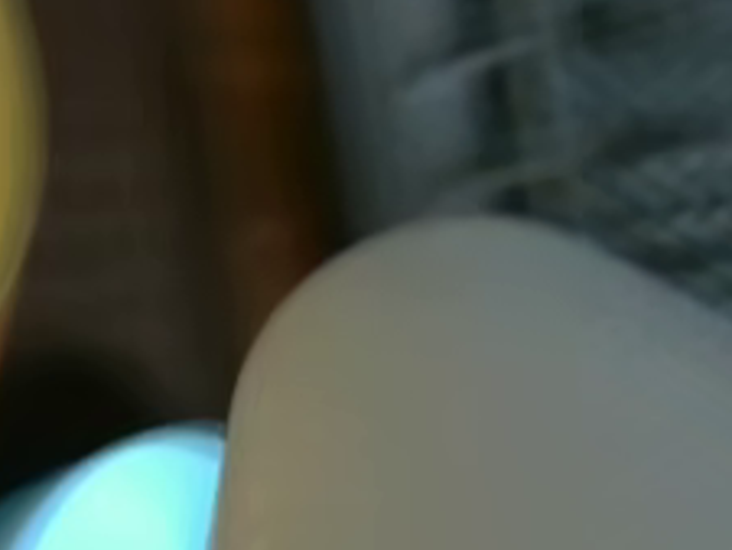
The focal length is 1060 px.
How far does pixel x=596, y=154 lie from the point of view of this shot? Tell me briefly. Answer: The range from the camera to pixel x=596, y=154 is 55.8 cm.
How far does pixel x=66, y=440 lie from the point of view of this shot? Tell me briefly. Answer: The range from the camera to pixel x=66, y=440 is 30.0 cm.
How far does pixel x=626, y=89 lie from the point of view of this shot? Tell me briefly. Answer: The range from the camera to pixel x=626, y=89 is 58.1 cm.
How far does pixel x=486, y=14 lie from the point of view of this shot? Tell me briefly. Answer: The range from the camera to pixel x=486, y=14 is 36.7 cm.
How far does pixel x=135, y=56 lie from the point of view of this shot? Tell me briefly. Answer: The range from the camera to pixel x=135, y=56 is 34.1 cm.
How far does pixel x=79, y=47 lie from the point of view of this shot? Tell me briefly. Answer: The range from the camera to pixel x=79, y=47 is 32.4 cm.
